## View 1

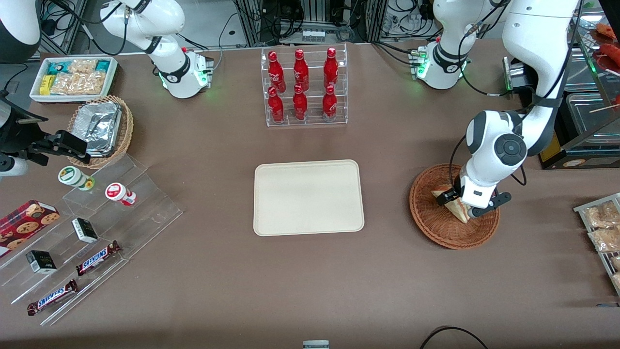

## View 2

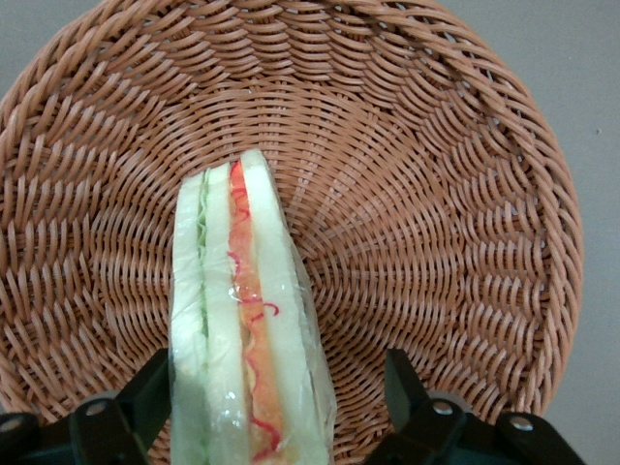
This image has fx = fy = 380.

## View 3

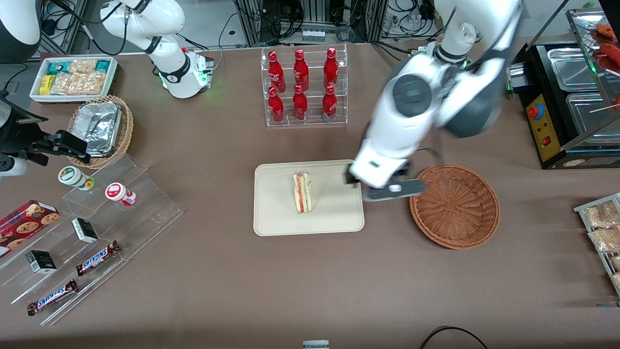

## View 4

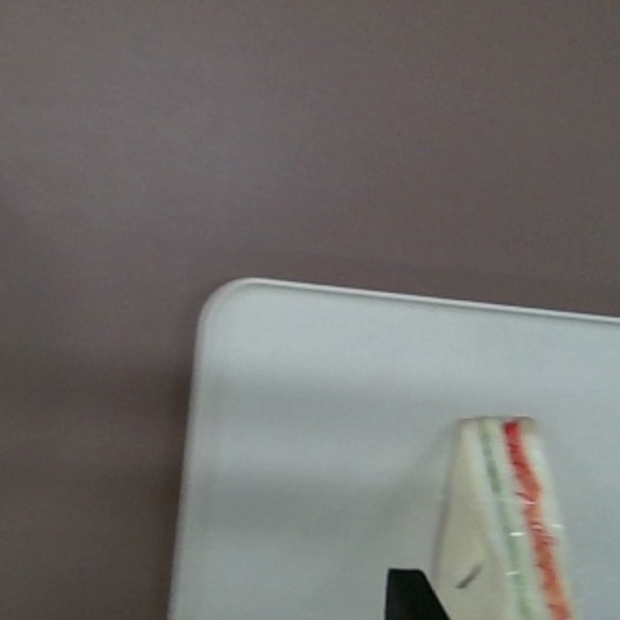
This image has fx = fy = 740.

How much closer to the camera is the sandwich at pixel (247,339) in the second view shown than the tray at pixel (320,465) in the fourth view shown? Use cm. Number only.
34.3

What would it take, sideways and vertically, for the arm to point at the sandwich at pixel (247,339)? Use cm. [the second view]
1.3 to the left, 1.6 up

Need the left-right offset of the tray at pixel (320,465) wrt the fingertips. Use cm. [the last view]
7.4 to the right

